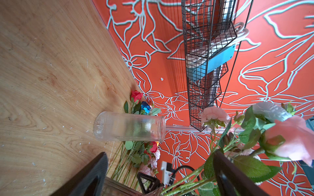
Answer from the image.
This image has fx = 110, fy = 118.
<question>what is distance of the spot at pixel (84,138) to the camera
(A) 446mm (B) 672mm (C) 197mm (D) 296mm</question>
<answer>D</answer>
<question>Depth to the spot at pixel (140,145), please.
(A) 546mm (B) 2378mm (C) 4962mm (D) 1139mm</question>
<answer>A</answer>
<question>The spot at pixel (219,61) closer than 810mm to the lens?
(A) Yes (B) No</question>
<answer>A</answer>
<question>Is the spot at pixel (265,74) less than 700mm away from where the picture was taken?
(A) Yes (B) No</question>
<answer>A</answer>
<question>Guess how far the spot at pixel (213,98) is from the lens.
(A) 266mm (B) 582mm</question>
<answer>B</answer>
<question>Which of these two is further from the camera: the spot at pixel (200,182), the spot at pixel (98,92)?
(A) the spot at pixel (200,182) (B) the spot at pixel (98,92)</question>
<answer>B</answer>
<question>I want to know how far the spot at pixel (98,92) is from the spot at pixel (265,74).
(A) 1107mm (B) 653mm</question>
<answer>B</answer>
